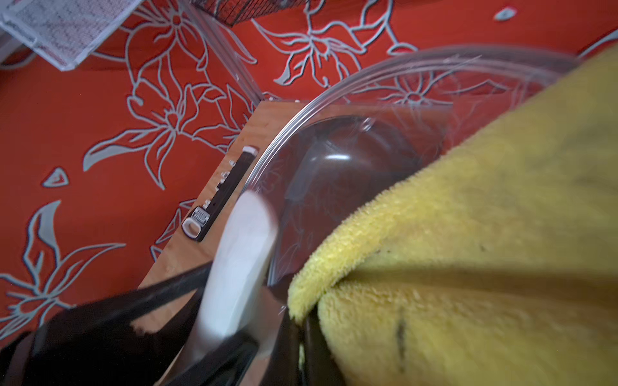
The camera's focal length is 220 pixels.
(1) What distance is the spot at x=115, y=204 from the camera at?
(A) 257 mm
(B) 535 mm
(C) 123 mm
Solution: B
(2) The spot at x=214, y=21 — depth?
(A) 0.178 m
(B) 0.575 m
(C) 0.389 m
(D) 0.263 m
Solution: B
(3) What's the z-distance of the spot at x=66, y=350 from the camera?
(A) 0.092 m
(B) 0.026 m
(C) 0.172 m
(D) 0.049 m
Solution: A
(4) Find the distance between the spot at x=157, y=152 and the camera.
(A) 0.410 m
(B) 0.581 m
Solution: B
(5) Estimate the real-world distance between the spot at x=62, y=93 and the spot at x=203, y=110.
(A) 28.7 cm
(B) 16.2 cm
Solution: A
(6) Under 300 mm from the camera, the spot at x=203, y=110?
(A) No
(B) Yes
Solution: A
